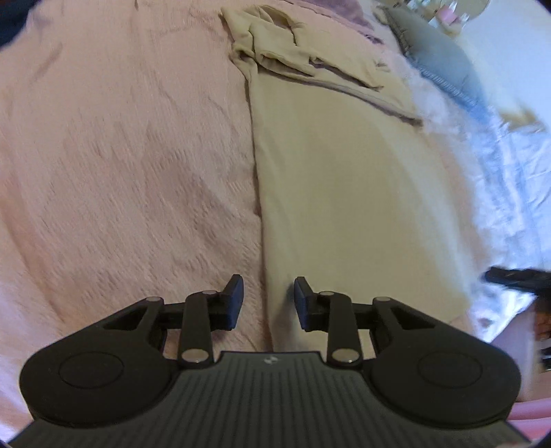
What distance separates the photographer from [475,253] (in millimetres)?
336

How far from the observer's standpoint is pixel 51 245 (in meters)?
0.13

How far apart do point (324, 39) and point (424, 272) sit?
43.2cm

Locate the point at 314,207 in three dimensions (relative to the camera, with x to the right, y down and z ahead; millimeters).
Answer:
(40, -15, 224)

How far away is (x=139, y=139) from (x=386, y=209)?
0.26m

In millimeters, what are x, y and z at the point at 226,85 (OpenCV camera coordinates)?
(-47, -154, 251)

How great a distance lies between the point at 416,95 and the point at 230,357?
0.64m

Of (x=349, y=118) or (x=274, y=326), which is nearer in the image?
(x=274, y=326)

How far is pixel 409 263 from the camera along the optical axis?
0.813ft

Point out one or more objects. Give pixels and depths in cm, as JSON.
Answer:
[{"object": "pink bedspread", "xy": [121, 172], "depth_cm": 17.1}, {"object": "grey pillow", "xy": [441, 59], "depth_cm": 52.8}, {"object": "beige garment", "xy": [344, 190], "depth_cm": 24.5}]

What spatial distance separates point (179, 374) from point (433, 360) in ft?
0.22

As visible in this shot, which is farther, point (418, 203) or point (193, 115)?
point (418, 203)

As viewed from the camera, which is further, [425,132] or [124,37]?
[425,132]

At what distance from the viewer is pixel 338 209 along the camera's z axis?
234 millimetres

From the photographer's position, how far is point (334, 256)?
213mm

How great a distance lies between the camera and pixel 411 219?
10.81 inches

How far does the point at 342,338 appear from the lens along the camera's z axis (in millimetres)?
69

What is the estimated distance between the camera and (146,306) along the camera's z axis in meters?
0.09
